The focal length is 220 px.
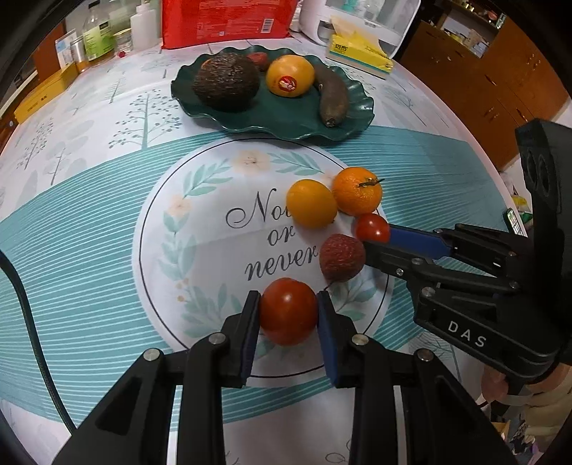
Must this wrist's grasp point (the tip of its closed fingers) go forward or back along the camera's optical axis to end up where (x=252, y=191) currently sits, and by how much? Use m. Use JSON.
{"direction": "forward", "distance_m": 0.034}

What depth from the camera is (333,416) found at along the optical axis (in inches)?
4.41

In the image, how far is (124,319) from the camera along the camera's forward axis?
11.1 centimetres

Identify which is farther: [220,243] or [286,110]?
[286,110]

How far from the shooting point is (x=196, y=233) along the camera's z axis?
0.472ft

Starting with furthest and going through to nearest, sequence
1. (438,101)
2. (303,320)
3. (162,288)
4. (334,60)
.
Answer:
(438,101)
(334,60)
(162,288)
(303,320)

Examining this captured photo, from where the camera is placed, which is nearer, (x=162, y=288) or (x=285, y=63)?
(x=162, y=288)

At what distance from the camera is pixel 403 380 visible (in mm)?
62

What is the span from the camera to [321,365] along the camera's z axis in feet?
0.41

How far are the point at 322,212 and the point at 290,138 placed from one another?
0.230ft

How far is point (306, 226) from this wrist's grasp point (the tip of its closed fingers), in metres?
0.05

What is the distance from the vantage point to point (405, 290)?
0.16m

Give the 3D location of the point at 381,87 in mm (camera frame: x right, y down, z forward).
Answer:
(185, -295, 312)

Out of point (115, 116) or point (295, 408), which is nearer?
point (295, 408)

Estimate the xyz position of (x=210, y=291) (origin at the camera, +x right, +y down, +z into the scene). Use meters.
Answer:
(-0.047, 0.031, 0.131)

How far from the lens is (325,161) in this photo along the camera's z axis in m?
0.19

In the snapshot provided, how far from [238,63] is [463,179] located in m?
0.35

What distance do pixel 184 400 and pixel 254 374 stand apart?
3.09 inches

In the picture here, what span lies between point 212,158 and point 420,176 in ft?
0.76

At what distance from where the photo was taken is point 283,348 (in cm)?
12.6

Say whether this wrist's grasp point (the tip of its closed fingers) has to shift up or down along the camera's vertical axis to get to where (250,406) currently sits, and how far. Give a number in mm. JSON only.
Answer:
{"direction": "down", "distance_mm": 67}

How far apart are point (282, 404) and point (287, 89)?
0.920ft

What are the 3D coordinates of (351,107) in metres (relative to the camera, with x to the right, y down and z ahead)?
(0.081, -0.163, 0.222)

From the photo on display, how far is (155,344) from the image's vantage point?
4.35 inches

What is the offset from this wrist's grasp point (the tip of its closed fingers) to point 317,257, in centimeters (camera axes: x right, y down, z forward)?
(2.4, -2.4, 2.4)

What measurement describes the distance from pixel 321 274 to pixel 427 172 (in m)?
0.21

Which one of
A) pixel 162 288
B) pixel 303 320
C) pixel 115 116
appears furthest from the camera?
pixel 115 116
